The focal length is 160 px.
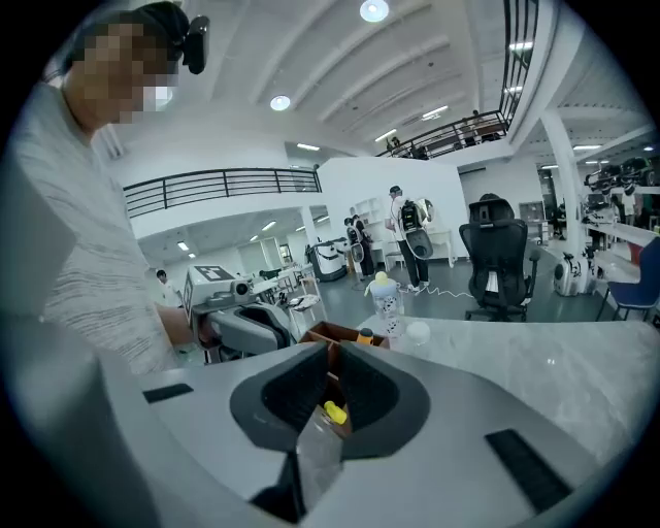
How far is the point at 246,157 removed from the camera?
333.4cm

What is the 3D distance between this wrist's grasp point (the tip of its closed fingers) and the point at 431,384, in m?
0.076

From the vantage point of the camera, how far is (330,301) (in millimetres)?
2826

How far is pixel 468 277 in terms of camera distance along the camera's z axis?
2114 millimetres

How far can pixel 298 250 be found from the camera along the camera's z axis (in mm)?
5375

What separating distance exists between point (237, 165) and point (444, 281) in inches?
206.32

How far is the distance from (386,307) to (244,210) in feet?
12.912

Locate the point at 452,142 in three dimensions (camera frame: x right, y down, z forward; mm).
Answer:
(3483, -3552, 3175)

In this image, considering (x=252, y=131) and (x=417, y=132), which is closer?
(x=252, y=131)

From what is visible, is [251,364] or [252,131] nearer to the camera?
[251,364]

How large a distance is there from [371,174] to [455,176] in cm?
197.6

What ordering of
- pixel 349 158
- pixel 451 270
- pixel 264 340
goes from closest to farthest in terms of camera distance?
pixel 264 340 < pixel 451 270 < pixel 349 158

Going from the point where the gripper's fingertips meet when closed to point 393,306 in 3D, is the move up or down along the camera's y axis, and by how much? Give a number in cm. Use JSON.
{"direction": "down", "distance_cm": 7.4}

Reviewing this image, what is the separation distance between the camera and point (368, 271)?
11.977ft

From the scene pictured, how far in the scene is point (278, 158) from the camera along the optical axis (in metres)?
3.938

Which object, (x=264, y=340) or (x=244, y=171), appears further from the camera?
(x=244, y=171)

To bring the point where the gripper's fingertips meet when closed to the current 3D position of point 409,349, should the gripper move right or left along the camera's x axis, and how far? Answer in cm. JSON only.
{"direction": "right", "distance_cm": 24.4}

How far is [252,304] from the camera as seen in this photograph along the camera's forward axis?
21.2cm

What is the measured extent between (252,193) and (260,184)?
376 millimetres

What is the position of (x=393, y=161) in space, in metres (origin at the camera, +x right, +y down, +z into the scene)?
(1.456, -2.482, 3.216)

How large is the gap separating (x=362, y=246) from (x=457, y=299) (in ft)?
7.078

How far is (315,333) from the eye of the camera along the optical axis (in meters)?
0.353

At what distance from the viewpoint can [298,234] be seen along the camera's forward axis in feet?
17.684

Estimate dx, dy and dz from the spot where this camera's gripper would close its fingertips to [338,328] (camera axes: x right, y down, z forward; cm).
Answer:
(2.1, 10.0, 24.7)

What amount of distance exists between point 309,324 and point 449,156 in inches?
214.12

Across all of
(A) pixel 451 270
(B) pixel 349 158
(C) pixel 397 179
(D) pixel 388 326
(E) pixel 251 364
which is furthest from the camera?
(B) pixel 349 158

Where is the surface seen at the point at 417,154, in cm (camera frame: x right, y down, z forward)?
(265.2, -347.4, 395.3)
